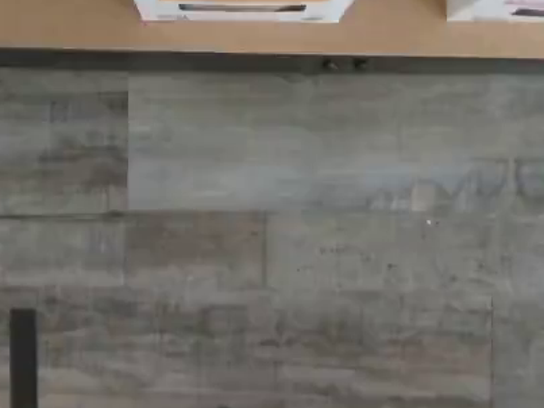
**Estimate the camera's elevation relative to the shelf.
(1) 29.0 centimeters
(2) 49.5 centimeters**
2

